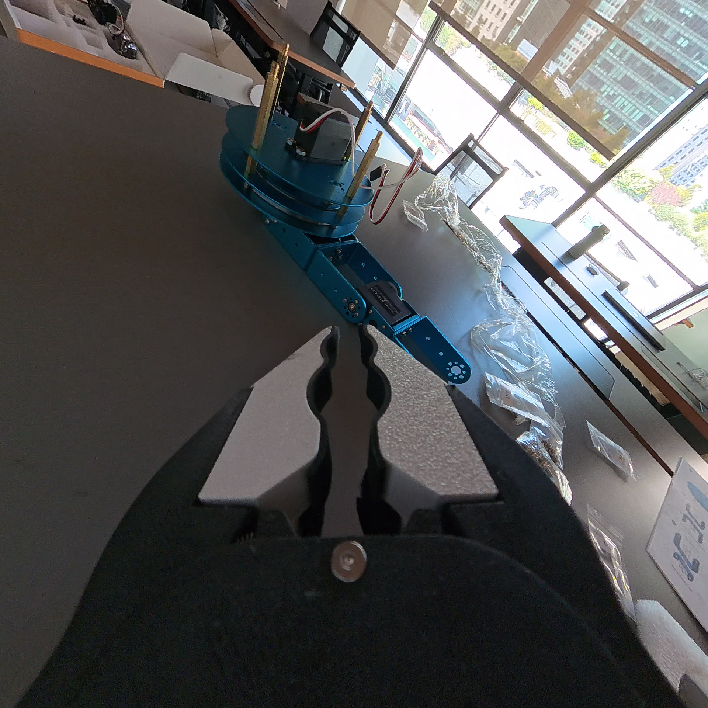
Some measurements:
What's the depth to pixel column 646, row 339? 1.192 metres
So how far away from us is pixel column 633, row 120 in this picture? 2.374 metres
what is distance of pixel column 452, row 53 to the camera 3.125 metres
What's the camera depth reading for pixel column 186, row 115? 0.286 metres
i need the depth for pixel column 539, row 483 0.066 metres
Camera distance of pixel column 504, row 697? 0.037 metres
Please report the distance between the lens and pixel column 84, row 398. 0.125 metres
